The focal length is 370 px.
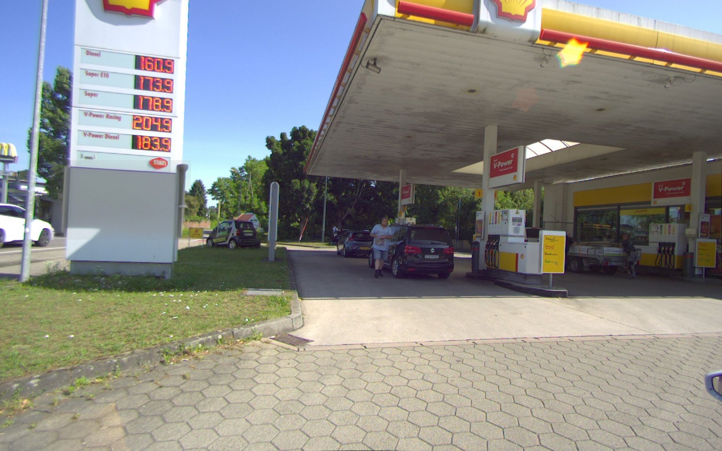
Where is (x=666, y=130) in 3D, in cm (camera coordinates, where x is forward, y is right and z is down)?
(1193, 976, -301)

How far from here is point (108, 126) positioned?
7645 millimetres

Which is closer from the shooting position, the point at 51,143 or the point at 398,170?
the point at 398,170

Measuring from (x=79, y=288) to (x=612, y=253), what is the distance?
53.8 feet

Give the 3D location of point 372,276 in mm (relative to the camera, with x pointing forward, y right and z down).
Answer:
(10696, 252, 1337)

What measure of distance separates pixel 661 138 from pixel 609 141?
5.00 feet

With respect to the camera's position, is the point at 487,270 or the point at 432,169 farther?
the point at 432,169

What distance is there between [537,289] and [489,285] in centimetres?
117

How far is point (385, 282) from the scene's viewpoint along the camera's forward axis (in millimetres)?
9605

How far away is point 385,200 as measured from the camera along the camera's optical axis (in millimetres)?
40493

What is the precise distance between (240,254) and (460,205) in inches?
987

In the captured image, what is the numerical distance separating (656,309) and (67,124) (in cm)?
1232

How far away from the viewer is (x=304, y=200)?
3661cm

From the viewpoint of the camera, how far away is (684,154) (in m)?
14.9

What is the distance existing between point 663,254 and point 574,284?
728 centimetres

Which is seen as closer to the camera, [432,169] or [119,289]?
[119,289]

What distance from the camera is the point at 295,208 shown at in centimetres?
3919

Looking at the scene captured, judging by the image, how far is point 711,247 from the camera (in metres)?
13.6

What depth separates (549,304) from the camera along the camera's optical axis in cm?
754

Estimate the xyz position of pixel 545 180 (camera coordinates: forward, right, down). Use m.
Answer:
(23.18, 11.35, -2.89)

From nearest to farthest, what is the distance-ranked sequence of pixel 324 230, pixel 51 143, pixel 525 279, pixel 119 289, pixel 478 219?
pixel 119 289, pixel 525 279, pixel 478 219, pixel 324 230, pixel 51 143

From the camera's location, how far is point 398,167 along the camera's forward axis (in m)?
20.9

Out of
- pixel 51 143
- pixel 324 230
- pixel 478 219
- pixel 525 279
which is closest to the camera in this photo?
pixel 525 279
